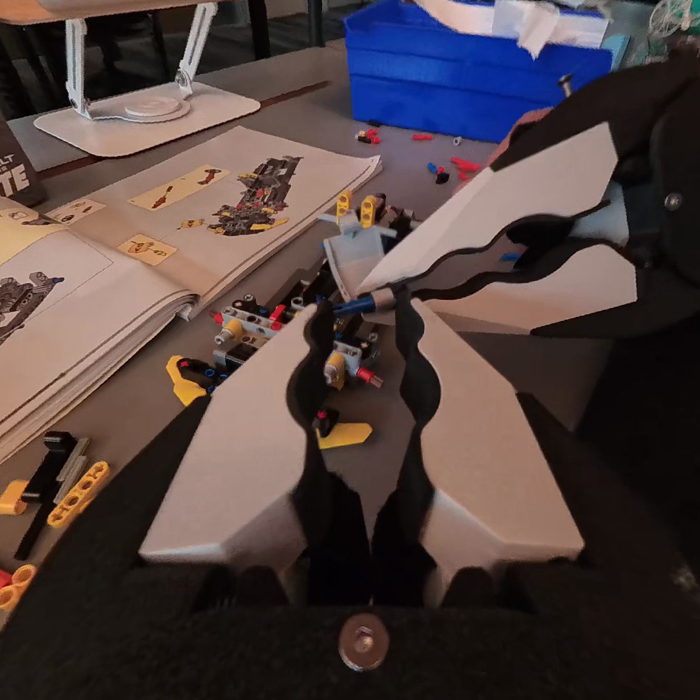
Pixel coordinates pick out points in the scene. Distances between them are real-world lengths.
Distance of the spot at pixel (695, 145) relative to the spot at pixel (106, 672)? A rough figure will do. Answer in a sentence.
Answer:
It's about 0.20 metres.
Estimate depth: the spot at pixel (335, 92). A rough figure will do. Tell me briefly.
Answer:
About 0.60 metres from the camera.
How far are the spot at pixel (95, 10) and the spot at pixel (335, 92) from each other? A rough figure will do. Answer in a sentence.
Answer:
They're about 0.32 metres apart.
distance from camera to the spot at pixel (229, 446)? A rough figure will do. Tell me briefly.
Answer:
Maybe 0.08 metres.
which one closer to camera, the spot at pixel (351, 597) or the spot at pixel (95, 10)? Answer in a sentence.
Answer:
The spot at pixel (351, 597) is in front.
how far away is the spot at pixel (695, 145) from the camera in this shot
A rough figure will do. Tell me briefly.
Answer:
Depth: 0.13 metres.
depth from camera for the spot at pixel (507, 431)
A rough figure will do. Tell me briefly.
Answer:
0.08 metres, roughly.
Depth to the spot at pixel (106, 672), please. A rough figure will do. Answer in a sentence.
Answer:
The depth is 0.05 metres.
